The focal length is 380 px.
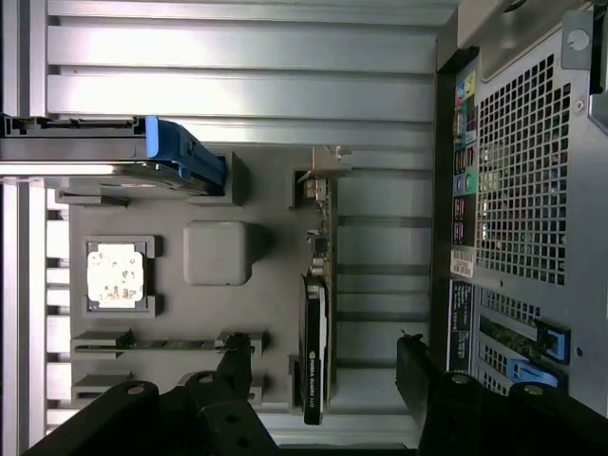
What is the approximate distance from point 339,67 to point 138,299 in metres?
0.246

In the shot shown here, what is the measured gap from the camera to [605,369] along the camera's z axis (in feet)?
0.474

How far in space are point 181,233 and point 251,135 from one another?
0.322 ft

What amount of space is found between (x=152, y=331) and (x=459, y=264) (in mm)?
248

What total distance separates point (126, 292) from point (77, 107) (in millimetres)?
159

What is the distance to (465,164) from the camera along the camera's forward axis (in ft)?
0.890

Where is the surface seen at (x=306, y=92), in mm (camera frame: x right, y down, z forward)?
(3, -115, 307)

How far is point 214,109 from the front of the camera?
307 millimetres

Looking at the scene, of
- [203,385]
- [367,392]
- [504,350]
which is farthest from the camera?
[367,392]

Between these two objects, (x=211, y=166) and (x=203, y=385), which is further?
(x=211, y=166)

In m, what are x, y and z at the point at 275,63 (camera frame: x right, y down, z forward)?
(-0.022, -0.139, 0.305)

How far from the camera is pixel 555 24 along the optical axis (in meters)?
0.176

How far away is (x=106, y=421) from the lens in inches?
3.13

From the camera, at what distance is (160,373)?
0.306m

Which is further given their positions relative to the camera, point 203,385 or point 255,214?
point 255,214

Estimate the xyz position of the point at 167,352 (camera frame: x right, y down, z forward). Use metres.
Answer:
(-0.102, 0.091, 0.281)

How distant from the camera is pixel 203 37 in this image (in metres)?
0.305

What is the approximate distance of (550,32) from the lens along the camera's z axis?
0.180 meters

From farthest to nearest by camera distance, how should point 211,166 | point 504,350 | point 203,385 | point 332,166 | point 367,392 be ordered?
point 367,392 → point 504,350 → point 211,166 → point 332,166 → point 203,385

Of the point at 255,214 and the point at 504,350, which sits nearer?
the point at 504,350

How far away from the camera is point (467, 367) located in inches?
11.64

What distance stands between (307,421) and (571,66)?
0.766 feet

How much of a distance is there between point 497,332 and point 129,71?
34.8cm
